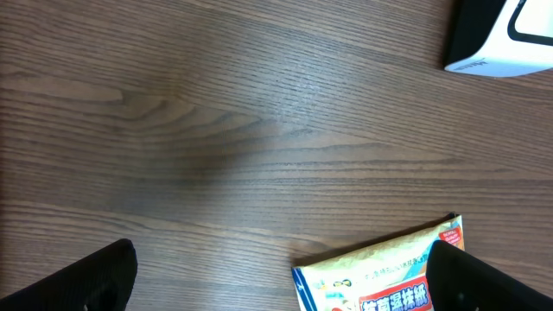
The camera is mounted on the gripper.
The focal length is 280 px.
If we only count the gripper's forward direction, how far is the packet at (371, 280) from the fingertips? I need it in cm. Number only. 14.9
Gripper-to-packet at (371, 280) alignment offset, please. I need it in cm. right 10.6, down 18.9
